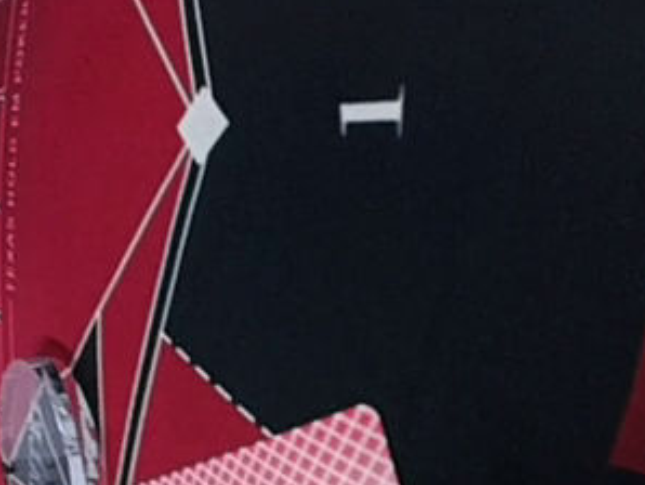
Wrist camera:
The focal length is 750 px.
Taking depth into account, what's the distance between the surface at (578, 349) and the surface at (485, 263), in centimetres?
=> 1.7 centimeters
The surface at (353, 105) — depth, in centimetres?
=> 11.5 centimeters
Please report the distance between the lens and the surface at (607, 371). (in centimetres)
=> 8.4 centimeters
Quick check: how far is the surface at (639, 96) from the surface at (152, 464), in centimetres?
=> 13.0 centimeters
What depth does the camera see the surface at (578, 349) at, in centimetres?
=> 8.7 centimeters
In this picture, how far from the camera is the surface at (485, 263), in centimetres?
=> 9.7 centimeters
